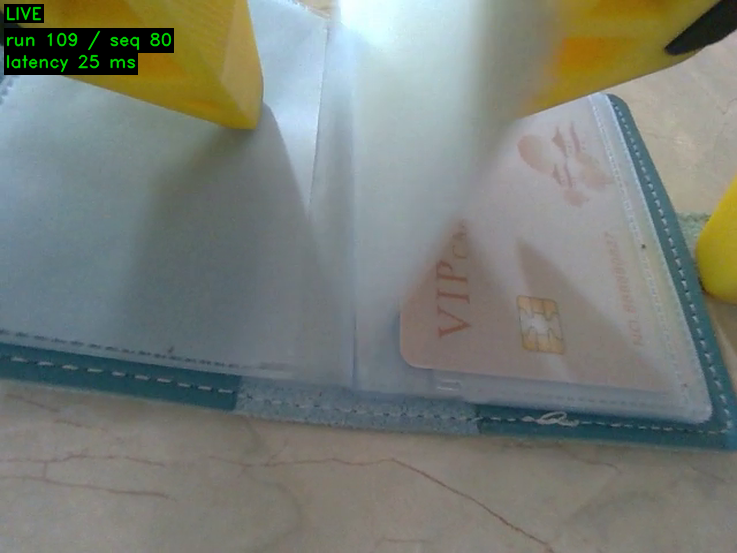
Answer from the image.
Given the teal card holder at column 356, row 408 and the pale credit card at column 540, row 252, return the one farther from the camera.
pale credit card
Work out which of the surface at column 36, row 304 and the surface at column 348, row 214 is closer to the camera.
surface at column 36, row 304
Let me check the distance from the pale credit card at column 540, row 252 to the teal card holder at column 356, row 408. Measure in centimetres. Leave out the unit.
5.5
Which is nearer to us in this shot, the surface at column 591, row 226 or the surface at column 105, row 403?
surface at column 105, row 403
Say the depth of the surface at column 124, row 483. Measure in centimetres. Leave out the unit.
6.8
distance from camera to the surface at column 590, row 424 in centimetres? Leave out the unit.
8.7
